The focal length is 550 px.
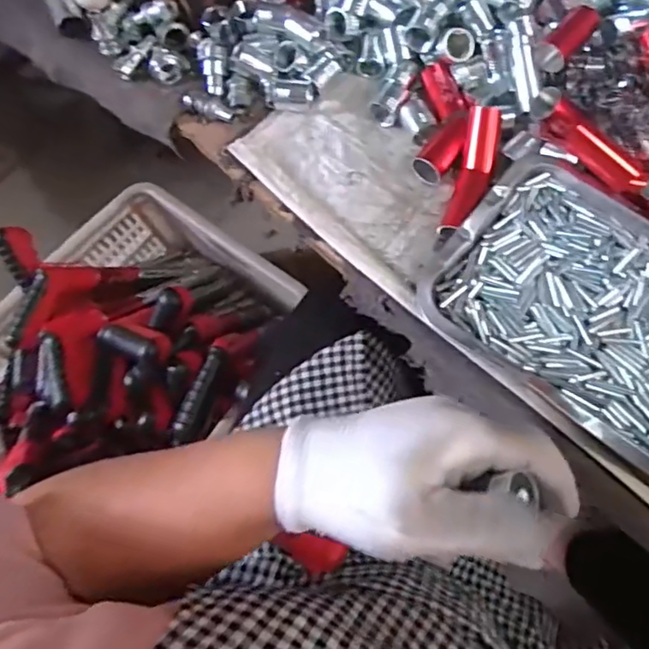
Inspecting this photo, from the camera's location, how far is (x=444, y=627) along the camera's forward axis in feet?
1.223

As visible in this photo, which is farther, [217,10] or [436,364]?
[217,10]

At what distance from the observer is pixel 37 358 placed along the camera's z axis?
839mm

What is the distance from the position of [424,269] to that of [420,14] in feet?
0.805

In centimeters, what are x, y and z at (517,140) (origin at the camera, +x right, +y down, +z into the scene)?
(17.2, -16.3, 45.1)

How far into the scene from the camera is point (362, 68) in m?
0.506

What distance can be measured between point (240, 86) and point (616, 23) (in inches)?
13.70

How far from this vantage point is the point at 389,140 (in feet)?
1.622

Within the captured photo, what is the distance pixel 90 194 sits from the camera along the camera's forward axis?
1355 millimetres

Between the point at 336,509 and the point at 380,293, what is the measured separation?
198mm

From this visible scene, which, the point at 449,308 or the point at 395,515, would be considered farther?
the point at 449,308

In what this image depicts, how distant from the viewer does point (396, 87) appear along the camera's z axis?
0.484 metres

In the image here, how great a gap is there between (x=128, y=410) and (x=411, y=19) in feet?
1.917

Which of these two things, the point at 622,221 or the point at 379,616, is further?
the point at 622,221

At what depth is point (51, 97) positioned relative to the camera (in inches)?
49.38

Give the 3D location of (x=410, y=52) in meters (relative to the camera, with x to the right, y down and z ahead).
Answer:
(0.083, -0.261, 0.485)

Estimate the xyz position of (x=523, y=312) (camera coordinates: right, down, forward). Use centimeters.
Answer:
(15.3, -1.1, 41.2)

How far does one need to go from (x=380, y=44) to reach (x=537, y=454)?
401 mm

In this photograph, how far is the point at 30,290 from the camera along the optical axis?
829mm

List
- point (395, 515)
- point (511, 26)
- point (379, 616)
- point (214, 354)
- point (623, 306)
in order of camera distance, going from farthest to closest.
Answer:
point (214, 354) > point (511, 26) > point (623, 306) > point (379, 616) > point (395, 515)

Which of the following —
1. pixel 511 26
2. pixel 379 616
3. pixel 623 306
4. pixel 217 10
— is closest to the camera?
pixel 379 616

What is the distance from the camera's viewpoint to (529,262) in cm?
42.0

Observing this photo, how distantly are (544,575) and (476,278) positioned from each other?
65.0 centimetres
